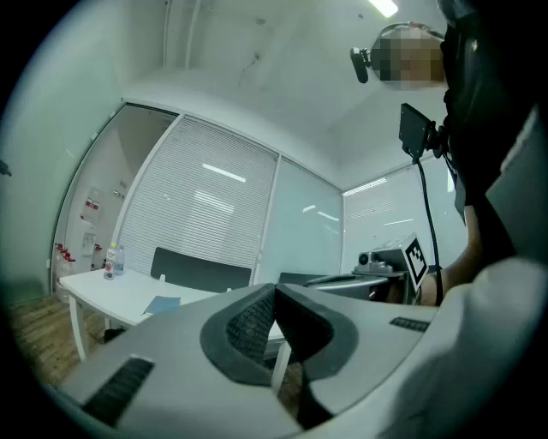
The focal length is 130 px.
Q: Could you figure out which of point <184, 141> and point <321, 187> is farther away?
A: Point <321, 187>
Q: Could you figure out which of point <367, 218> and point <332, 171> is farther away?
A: Point <332, 171>
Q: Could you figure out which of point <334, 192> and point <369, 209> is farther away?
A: Point <334, 192>
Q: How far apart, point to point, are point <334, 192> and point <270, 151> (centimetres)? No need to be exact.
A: About 118 cm
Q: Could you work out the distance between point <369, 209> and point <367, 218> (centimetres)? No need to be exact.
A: About 13 cm
